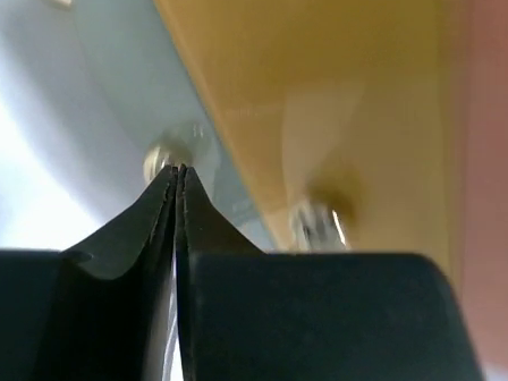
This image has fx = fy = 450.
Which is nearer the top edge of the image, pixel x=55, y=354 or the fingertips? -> The fingertips are closer to the top edge than pixel x=55, y=354.
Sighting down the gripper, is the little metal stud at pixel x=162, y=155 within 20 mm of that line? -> no
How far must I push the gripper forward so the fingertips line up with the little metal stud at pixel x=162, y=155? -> Close to 38 mm.
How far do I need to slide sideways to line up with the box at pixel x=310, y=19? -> About 33 mm to the right, I think.
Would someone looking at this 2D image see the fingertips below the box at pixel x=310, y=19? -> Yes.
